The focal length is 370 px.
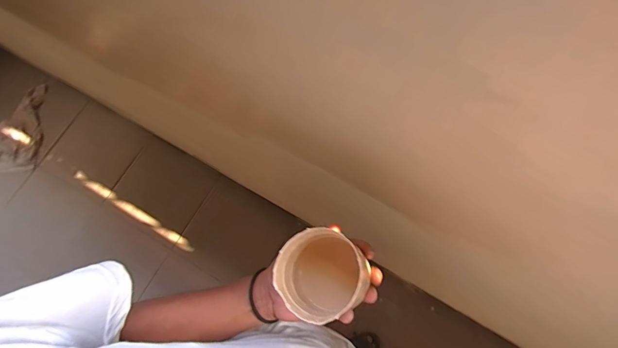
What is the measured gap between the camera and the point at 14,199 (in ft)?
5.279

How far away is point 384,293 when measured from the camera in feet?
4.583

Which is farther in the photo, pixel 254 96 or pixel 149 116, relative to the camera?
pixel 254 96

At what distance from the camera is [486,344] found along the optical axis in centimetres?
135.8

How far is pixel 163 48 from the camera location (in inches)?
70.87

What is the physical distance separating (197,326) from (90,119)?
1.583 metres

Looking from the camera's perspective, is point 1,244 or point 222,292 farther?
point 1,244

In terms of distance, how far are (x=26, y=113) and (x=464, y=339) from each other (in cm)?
194.9

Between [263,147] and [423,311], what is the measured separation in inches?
49.98

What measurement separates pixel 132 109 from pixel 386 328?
1.484 m

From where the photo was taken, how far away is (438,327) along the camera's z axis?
1.338 meters

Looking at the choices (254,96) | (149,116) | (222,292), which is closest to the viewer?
(222,292)

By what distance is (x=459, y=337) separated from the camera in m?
1.306

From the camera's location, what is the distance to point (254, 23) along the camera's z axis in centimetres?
190.1

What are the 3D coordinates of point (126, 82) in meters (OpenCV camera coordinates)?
(-0.847, -0.422, 1.717)

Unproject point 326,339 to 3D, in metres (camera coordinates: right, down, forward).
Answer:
(0.027, 0.255, 0.572)

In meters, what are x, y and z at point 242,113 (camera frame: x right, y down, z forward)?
(-0.362, -0.333, 2.022)

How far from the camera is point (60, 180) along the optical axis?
157.6 centimetres

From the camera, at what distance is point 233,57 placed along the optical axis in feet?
6.407

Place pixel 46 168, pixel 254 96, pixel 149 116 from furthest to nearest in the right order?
1. pixel 254 96
2. pixel 149 116
3. pixel 46 168

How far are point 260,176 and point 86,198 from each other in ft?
2.902

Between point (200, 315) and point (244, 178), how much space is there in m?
1.791

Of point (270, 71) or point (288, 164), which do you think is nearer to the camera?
point (270, 71)
